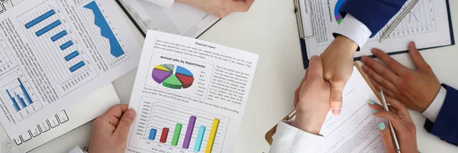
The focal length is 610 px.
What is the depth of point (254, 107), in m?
1.293
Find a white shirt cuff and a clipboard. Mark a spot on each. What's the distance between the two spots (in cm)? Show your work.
White shirt cuff: pixel (353, 30), depth ≈ 123.8 cm
Clipboard: pixel (292, 114), depth ≈ 127.6 cm
Offset in the image plane ≈ 20.9 cm
Depth offset = 127.6 - 123.8 = 3.8 cm
Straight-line distance = √(offset in the image plane² + depth offset²) = √(20.9² + 3.8²) = 21.2 cm
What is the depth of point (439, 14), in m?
1.335
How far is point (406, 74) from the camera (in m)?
1.354
